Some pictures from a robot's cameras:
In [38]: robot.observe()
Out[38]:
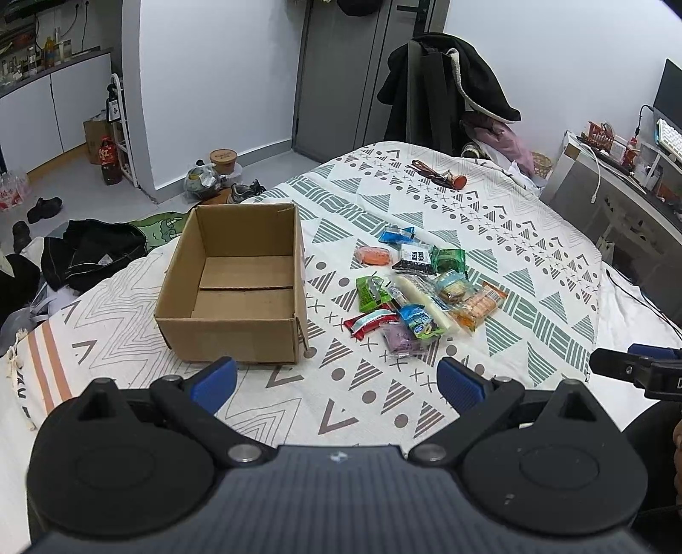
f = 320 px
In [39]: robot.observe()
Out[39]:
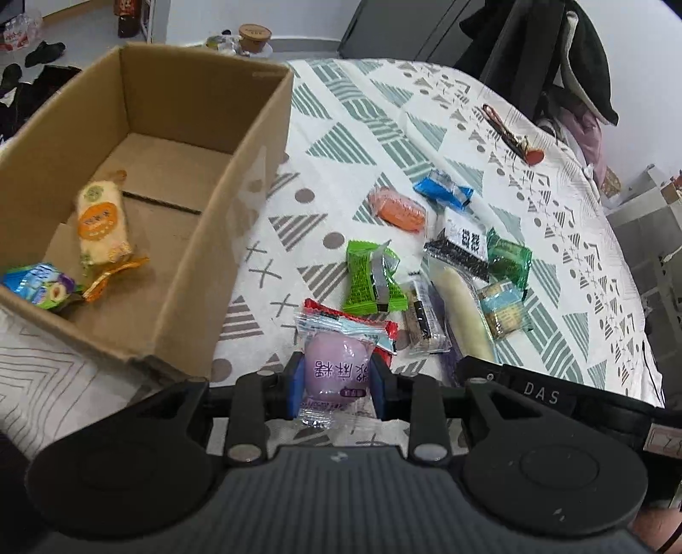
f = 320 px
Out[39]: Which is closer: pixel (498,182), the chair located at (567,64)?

pixel (498,182)

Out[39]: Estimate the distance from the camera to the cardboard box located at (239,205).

15.3 centimeters

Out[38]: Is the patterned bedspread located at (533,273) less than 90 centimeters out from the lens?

yes

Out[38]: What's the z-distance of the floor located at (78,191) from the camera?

130.2 centimeters

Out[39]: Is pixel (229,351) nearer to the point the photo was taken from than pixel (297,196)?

yes

